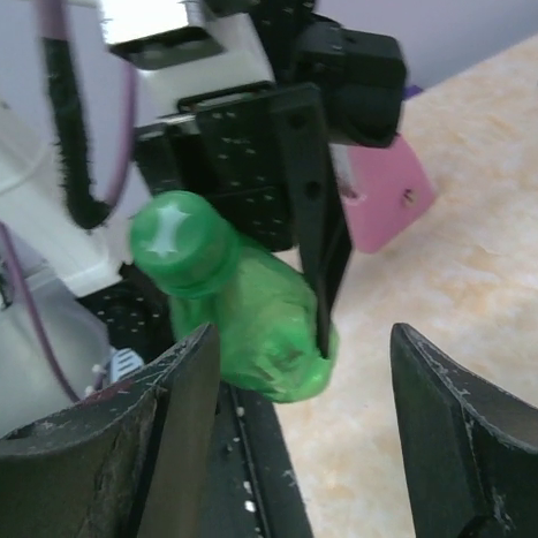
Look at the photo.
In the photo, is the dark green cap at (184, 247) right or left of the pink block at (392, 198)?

left

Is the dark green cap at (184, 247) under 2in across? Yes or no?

Yes.

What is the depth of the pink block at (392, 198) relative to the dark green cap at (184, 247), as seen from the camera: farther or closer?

farther

